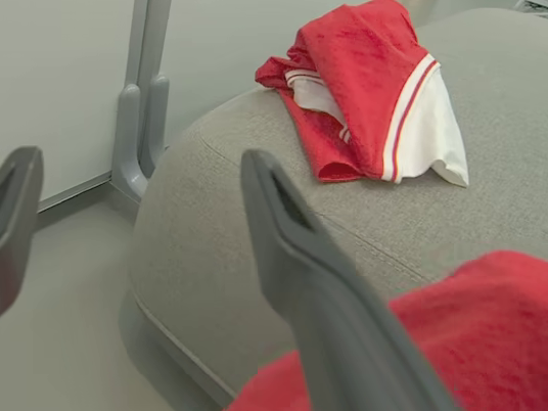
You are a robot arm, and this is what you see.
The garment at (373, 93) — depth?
18.6 inches
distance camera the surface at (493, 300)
5.8 inches
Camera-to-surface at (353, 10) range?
19.4 inches
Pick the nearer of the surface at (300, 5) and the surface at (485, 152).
the surface at (485, 152)
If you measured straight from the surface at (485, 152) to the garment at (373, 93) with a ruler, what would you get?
4.9 inches
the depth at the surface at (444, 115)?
19.5 inches
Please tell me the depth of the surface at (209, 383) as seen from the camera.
22.2 inches
